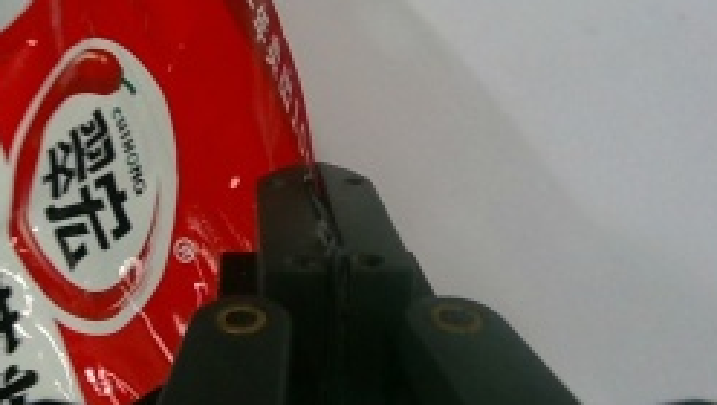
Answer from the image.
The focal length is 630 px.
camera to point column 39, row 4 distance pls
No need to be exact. about 19 cm
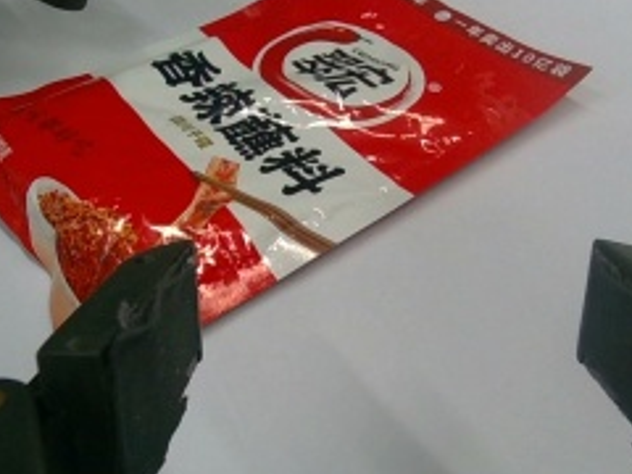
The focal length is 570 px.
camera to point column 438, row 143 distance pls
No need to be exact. about 22 cm
